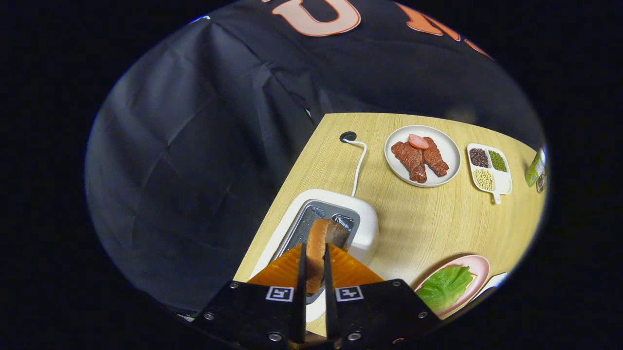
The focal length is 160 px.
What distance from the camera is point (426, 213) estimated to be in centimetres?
27.7

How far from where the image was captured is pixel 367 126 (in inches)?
18.91

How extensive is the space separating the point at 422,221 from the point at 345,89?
668 mm

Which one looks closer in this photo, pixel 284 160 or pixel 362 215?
pixel 362 215

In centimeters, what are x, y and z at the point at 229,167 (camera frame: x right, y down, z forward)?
(-39.8, -7.1, 66.2)

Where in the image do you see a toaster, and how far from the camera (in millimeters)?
(362, 219), 175 millimeters

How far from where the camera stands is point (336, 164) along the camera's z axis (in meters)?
0.451

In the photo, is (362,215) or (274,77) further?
(274,77)

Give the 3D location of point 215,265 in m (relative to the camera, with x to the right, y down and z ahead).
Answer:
(-0.527, 0.506, 0.601)

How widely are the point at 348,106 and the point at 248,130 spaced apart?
0.515 metres

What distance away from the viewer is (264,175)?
84.6 centimetres

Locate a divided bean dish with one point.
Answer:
[503,183]

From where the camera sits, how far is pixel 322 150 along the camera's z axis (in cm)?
50.4

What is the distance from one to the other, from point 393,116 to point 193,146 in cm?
77.1

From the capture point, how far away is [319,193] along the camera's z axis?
0.224 meters

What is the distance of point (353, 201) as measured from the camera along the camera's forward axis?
0.193 metres

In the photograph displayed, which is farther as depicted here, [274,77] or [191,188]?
[274,77]

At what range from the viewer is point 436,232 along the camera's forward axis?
0.800 feet

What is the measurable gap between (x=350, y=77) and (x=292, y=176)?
521mm
